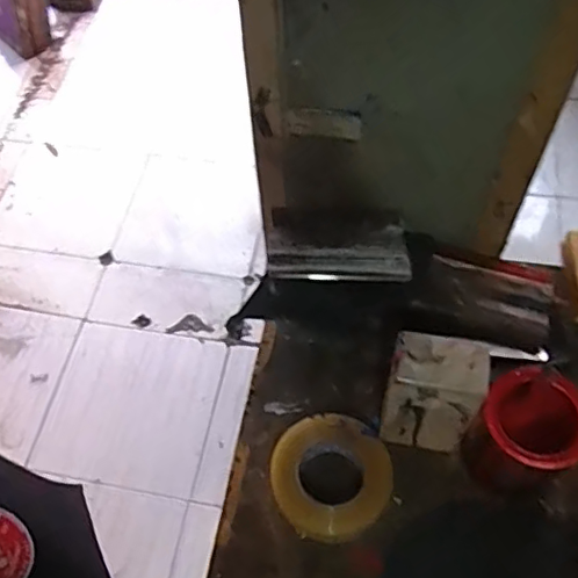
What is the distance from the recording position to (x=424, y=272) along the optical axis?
0.916m

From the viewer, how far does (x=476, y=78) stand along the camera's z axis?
74.3cm

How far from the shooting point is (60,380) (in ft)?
5.309

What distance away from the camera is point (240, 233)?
5.972ft

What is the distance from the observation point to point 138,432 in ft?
5.036

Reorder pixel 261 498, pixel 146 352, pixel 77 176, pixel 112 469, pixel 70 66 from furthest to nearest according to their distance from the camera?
pixel 70 66
pixel 77 176
pixel 146 352
pixel 112 469
pixel 261 498

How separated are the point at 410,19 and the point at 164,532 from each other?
1.171 metres

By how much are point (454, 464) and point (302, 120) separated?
46.9 centimetres

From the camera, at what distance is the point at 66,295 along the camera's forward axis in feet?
5.788

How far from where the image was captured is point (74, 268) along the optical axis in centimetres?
180.4

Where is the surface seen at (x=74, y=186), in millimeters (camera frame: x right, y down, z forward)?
(-690, -330, 2061)

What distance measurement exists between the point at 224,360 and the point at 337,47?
1025mm

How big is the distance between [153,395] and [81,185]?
0.841 m

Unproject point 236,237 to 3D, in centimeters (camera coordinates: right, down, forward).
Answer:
(-15.0, -14.5, 182.2)

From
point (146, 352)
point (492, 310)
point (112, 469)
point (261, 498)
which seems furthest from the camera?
point (146, 352)

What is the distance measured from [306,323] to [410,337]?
0.838 feet

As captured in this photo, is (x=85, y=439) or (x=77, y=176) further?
(x=77, y=176)

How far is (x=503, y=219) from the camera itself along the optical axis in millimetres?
912

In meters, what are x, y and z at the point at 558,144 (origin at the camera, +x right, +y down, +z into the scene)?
(0.818, -0.439, 2.027)

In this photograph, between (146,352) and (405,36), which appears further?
(146,352)

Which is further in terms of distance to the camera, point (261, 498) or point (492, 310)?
point (492, 310)

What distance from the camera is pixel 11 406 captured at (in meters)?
1.585

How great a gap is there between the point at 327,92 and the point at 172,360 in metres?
0.998
